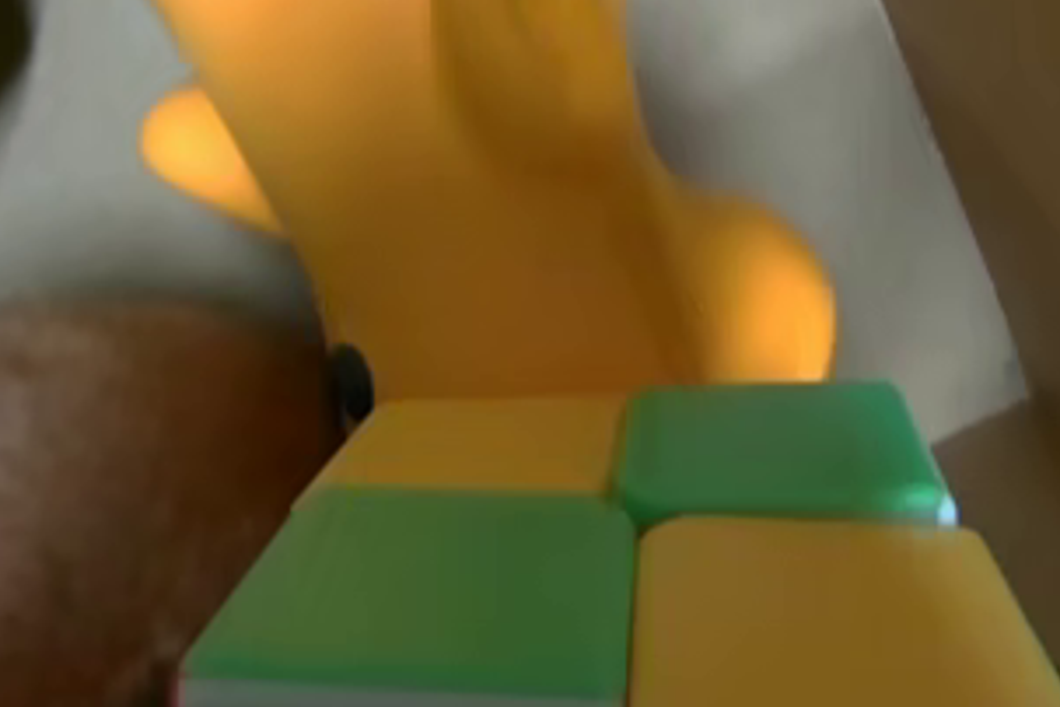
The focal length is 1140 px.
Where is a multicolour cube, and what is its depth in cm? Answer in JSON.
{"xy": [613, 635], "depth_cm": 6.9}
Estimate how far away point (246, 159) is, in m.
0.132
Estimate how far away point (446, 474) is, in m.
0.089
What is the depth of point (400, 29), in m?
0.118
